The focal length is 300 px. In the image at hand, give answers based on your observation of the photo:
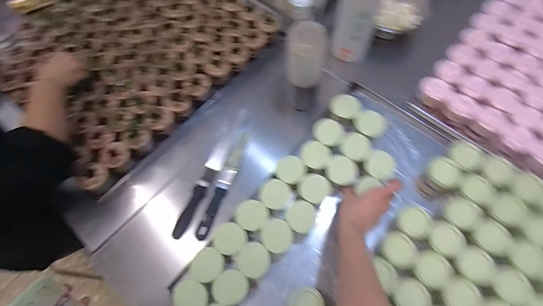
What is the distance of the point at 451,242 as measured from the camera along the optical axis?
517mm

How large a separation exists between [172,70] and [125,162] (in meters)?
0.242

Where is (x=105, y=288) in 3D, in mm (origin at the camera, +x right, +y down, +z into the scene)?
(-697, 569, 1244)

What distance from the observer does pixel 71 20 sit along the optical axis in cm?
79.7

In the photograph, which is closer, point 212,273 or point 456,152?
point 212,273

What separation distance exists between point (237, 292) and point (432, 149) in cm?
51.1

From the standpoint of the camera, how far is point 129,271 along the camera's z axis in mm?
585

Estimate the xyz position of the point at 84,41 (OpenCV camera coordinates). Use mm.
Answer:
(-488, -290, 773)

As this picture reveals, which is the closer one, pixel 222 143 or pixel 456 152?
pixel 456 152

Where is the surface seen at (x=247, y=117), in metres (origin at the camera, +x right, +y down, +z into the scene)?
(-0.055, -0.083, 0.685)

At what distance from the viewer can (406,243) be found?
52.7cm

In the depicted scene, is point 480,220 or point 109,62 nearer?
point 480,220

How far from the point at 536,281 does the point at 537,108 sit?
1.130 feet

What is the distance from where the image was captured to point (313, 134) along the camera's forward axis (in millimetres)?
625

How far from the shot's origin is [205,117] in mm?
717

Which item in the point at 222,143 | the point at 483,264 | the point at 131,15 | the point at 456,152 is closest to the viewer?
the point at 483,264

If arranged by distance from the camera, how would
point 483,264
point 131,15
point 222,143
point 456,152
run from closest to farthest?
point 483,264
point 456,152
point 222,143
point 131,15

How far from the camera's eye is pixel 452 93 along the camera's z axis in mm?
637

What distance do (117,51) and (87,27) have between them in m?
0.141

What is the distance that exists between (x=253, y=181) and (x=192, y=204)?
13.8cm

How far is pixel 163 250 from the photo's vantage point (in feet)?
1.973

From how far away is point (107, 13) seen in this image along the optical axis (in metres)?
0.800

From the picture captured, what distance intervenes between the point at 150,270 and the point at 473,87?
0.771m
